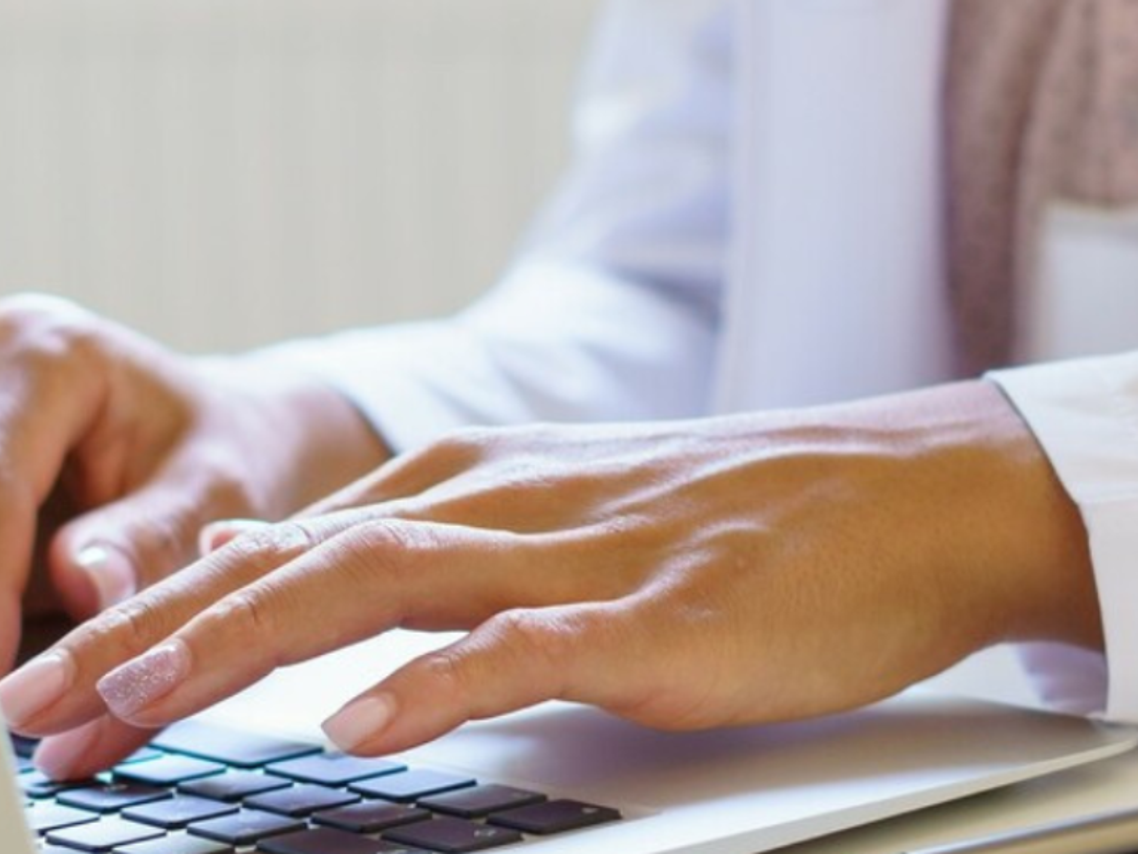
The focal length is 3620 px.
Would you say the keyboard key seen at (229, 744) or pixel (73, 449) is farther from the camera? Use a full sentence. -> Of the keyboard key seen at (229, 744) and pixel (73, 449), the one with the larger depth is pixel (73, 449).
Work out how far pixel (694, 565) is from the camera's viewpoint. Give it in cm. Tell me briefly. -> Looking through the camera, pixel (694, 565) is about 46.4 centimetres away.
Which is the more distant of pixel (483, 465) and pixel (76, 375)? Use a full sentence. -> Checking pixel (483, 465) against pixel (76, 375), the farther from the camera turns out to be pixel (76, 375).
